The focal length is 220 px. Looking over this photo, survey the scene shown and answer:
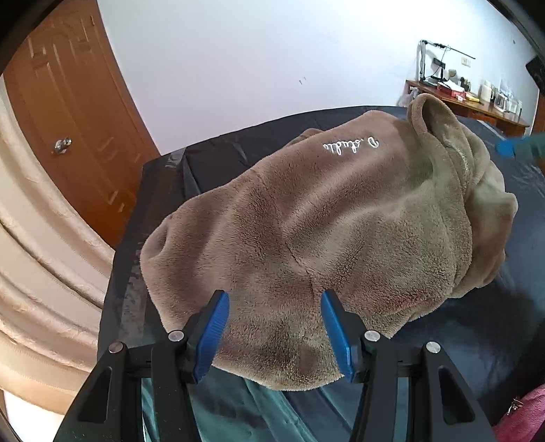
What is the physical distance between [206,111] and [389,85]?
1.424 meters

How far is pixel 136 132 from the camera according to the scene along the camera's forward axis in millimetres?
1157

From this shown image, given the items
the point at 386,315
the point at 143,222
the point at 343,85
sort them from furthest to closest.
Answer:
the point at 343,85
the point at 143,222
the point at 386,315

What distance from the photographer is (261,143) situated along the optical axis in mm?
430

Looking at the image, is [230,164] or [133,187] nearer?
[230,164]

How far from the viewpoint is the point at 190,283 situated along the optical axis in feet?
0.416

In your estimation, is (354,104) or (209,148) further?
(354,104)

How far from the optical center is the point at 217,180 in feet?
1.209

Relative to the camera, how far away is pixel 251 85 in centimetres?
124.8

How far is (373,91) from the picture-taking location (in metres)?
1.308

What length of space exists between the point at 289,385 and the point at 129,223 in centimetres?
39.0

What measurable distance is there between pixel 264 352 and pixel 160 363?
71 mm

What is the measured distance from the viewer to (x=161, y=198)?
373mm

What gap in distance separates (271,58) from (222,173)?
123.9 centimetres

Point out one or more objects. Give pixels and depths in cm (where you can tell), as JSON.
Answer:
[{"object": "dark blue table cover", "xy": [215, 160], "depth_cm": 41.8}, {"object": "wooden door", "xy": [72, 132]}, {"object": "brown fleece garment", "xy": [323, 230]}]

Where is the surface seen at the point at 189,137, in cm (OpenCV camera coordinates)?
(-63.0, -64.5, 146.0)

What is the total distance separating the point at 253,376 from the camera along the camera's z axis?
4.04 inches

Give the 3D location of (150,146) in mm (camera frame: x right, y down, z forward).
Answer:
(-905, -564, 1339)
